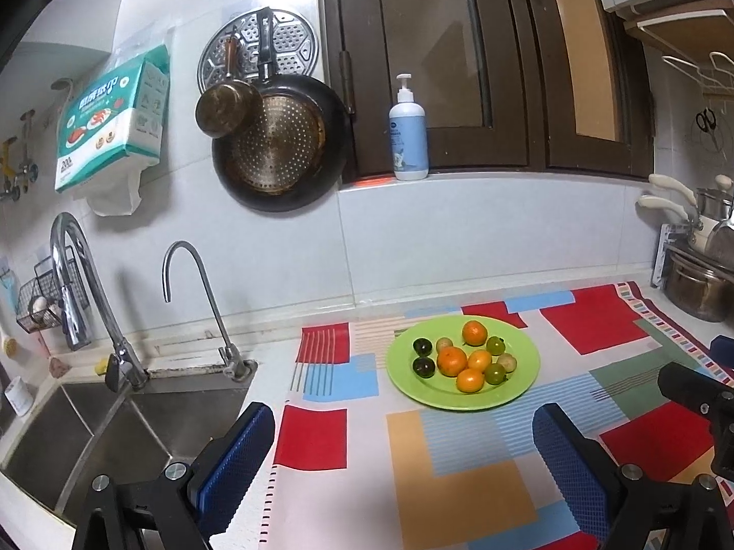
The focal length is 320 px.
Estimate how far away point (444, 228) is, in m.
0.518
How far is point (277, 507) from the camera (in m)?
0.251
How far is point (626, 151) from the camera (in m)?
0.529
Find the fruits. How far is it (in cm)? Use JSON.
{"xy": [461, 358], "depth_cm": 41.1}
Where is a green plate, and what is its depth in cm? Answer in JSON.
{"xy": [525, 373], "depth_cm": 39.3}
